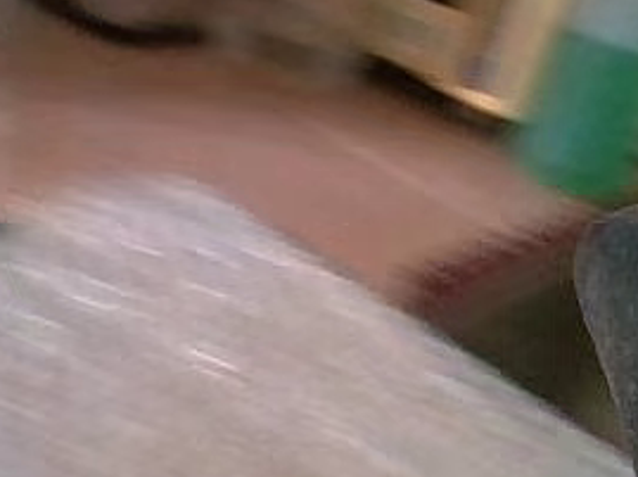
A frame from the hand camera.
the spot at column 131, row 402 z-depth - 239 mm
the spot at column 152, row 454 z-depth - 224 mm
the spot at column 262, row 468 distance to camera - 230 mm
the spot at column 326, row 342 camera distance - 287 mm
